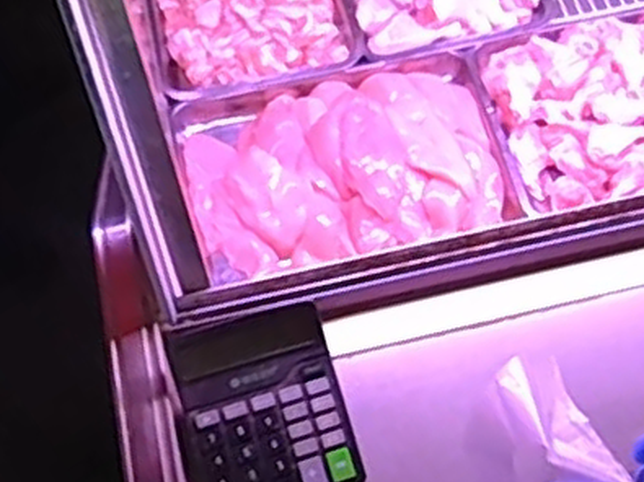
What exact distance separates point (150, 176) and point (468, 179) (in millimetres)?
470

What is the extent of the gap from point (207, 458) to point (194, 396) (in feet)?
0.158

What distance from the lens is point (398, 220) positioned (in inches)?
41.33

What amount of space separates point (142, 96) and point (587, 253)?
0.376m

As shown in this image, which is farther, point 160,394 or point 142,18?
point 142,18

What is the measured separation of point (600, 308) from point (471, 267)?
11.5 centimetres

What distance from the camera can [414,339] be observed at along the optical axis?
74.4 cm

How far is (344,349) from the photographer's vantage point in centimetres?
73.1

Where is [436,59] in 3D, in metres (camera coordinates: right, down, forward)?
(0.142, -0.225, 1.153)

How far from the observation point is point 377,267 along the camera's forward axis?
29.96 inches

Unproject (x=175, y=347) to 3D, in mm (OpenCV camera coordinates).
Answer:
(-113, 82, 725)

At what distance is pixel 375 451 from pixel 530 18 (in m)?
0.682

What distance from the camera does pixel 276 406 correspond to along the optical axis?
27.63 inches

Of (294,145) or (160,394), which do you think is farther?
(294,145)

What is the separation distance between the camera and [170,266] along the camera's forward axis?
76.3 centimetres

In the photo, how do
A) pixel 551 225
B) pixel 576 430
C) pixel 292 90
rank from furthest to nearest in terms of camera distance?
pixel 292 90 > pixel 551 225 > pixel 576 430

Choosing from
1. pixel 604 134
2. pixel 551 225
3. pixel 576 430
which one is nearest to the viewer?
pixel 576 430

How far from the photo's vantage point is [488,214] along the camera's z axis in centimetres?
107.6

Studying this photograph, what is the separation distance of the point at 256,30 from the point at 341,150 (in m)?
0.211

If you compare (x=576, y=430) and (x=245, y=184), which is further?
(x=245, y=184)

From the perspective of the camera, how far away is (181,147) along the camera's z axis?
3.736 feet

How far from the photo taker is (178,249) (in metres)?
0.742

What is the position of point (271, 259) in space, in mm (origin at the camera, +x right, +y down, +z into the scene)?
(-56, 21, 1044)
